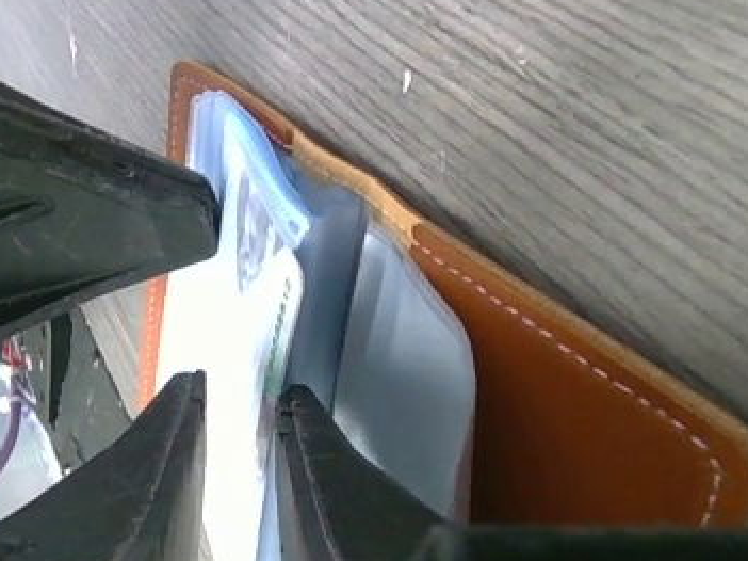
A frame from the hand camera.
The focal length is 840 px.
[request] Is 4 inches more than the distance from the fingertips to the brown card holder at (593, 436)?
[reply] Yes.
